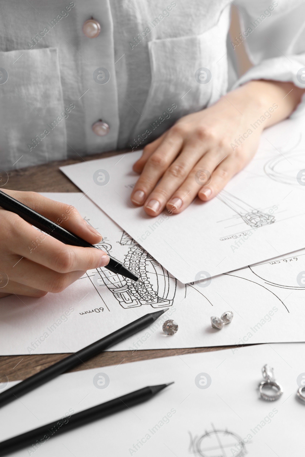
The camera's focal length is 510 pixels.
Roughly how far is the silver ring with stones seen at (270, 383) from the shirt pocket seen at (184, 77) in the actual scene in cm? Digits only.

33.7

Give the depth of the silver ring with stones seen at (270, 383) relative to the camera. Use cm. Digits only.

29.4

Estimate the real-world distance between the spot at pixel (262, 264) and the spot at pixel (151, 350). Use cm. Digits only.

11.1

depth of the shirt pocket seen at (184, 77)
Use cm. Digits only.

52.4

